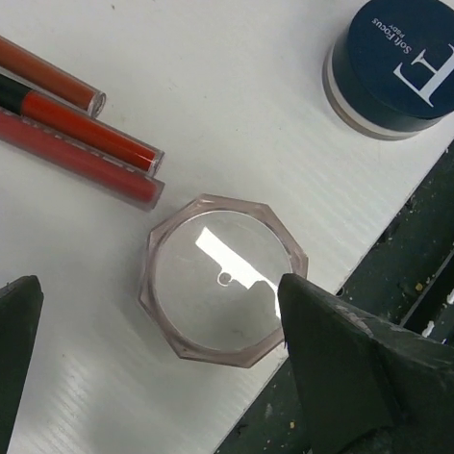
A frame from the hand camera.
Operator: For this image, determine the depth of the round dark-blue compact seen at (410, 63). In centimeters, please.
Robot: 18.6
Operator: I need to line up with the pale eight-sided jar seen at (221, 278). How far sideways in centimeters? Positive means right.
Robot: 2.4
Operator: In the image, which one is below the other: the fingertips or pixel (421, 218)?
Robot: the fingertips
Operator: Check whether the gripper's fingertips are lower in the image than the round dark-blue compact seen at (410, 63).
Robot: yes
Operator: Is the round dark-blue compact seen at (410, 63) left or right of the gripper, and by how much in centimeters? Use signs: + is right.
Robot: 11.3
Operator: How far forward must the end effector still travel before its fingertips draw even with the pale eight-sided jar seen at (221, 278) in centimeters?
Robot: 0.9
